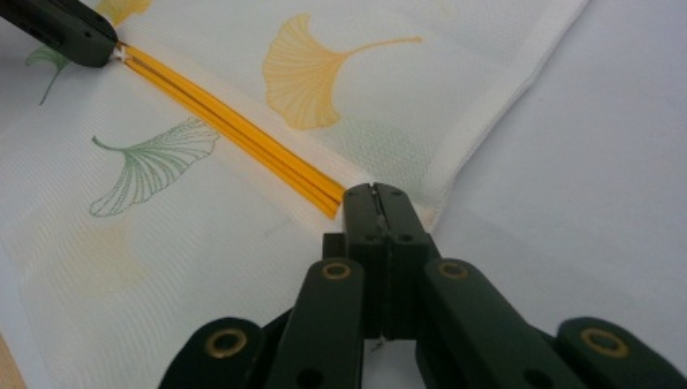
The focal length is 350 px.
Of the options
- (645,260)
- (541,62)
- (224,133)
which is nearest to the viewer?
(645,260)

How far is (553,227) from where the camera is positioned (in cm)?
10.1

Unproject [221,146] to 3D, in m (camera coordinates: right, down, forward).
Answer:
(-0.052, -0.020, 0.149)

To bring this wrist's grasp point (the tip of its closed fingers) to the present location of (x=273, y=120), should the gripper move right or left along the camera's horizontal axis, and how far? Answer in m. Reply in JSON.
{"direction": "left", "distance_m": 0.038}

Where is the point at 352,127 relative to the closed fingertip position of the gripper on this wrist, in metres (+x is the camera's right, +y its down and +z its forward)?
(-0.005, -0.032, 0.022)

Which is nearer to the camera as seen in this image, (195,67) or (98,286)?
(98,286)

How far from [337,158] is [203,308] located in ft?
0.21

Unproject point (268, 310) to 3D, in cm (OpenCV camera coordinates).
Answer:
(-2.1, 3.2, 9.7)

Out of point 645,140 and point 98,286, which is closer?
point 645,140

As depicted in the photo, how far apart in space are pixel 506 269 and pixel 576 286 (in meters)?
0.02

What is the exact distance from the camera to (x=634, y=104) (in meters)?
0.11

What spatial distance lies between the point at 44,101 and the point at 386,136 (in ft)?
0.63

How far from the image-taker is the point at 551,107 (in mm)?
115

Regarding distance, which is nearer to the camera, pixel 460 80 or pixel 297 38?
pixel 460 80

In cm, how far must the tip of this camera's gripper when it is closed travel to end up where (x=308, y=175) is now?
2.6

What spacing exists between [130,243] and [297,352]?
0.389 ft

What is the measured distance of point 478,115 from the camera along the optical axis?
12.1 cm

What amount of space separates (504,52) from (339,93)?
0.206 feet

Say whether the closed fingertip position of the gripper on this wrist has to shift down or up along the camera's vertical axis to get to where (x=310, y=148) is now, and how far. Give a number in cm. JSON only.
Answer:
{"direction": "up", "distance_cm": 2.4}

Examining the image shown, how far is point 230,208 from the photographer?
13.6cm

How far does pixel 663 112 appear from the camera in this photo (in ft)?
0.35

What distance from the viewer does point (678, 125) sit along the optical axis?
0.10 meters

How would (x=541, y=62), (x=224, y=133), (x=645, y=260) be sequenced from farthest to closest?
(x=224, y=133)
(x=541, y=62)
(x=645, y=260)

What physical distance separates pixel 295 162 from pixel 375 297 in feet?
0.24

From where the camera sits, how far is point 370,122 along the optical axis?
133 millimetres

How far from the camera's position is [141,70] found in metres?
0.18

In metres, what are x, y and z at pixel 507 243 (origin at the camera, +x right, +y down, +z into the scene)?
(0.048, 0.015, 0.102)
